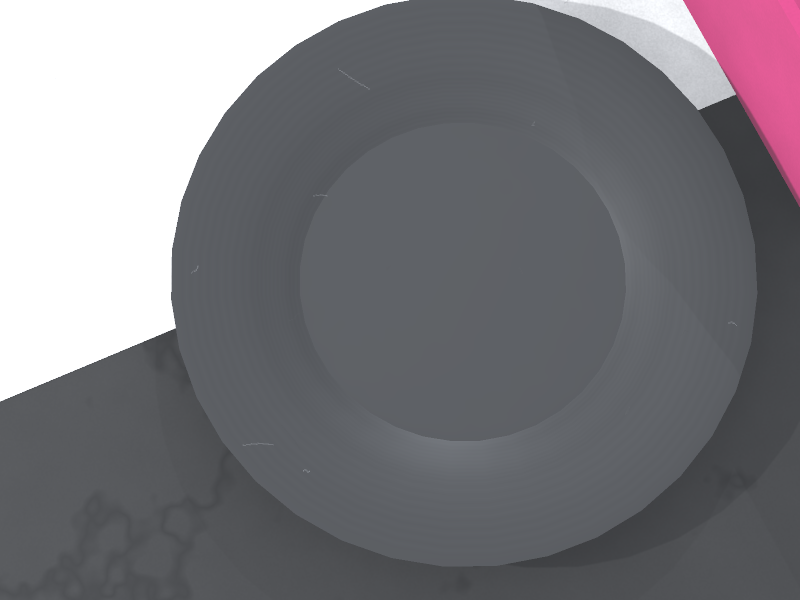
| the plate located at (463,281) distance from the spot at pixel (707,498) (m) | 0.101 |
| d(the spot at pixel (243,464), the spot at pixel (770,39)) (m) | 0.202 |
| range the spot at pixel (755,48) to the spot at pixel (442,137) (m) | 0.102 |
